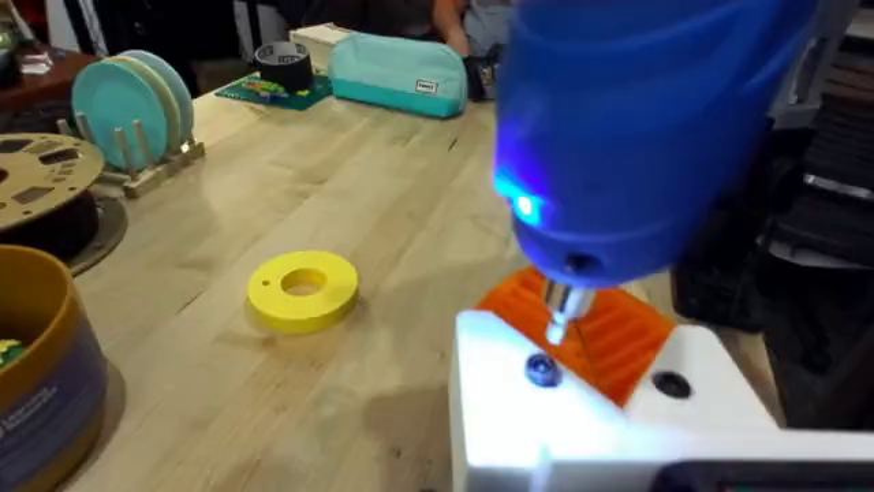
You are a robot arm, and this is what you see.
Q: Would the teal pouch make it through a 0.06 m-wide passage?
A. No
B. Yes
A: A
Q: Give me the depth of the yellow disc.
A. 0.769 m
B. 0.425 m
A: B
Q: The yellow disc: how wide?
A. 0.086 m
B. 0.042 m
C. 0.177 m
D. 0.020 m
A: A
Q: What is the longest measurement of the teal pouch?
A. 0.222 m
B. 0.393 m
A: A
